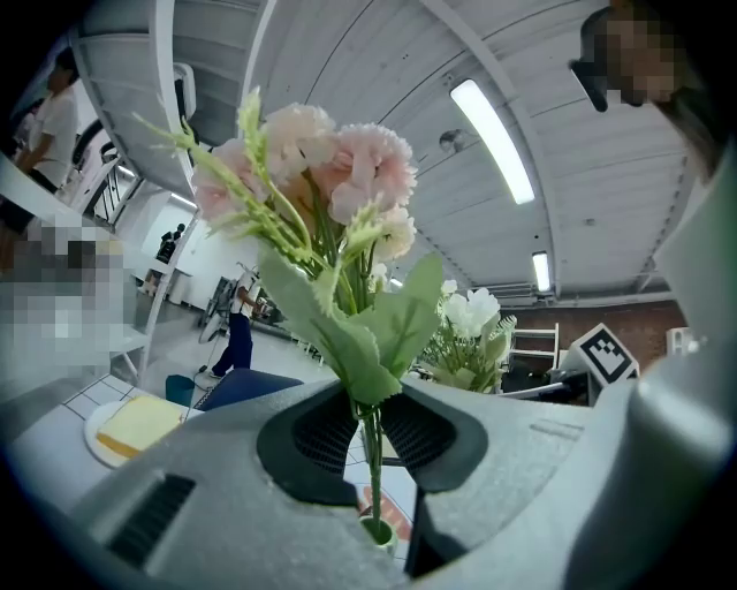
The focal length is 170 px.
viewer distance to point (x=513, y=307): 349.1 cm
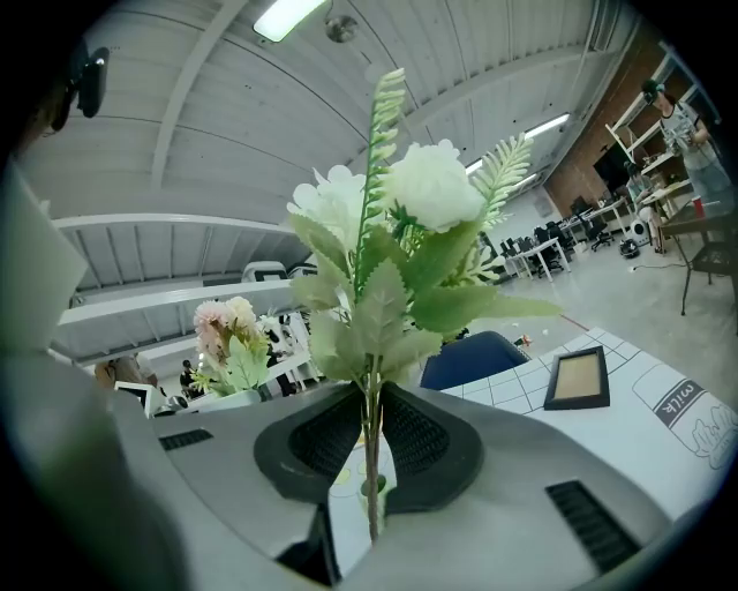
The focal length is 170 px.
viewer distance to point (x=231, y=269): 117.8 cm
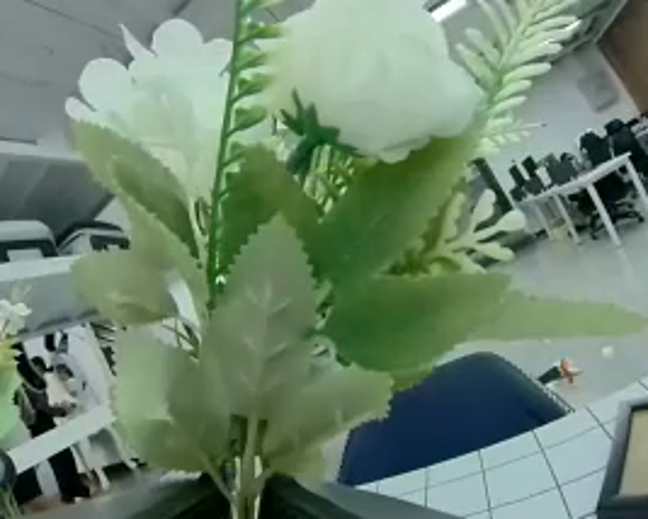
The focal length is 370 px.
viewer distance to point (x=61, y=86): 184.1 cm
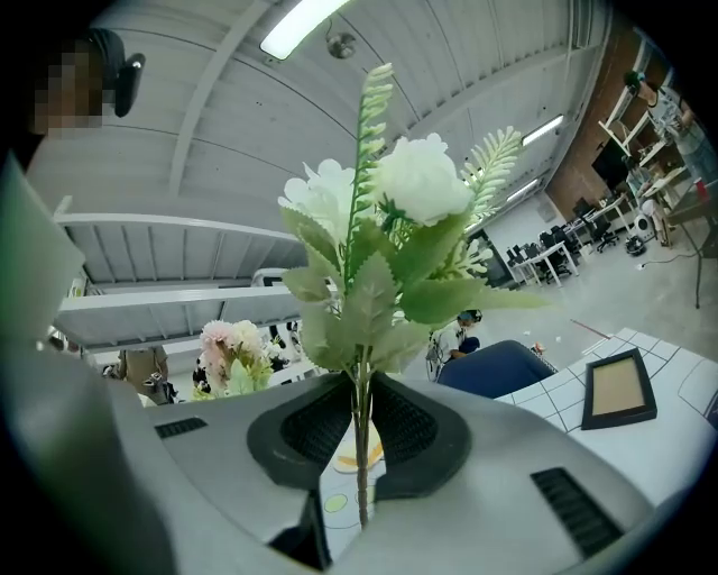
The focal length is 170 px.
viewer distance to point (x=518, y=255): 364.4 cm
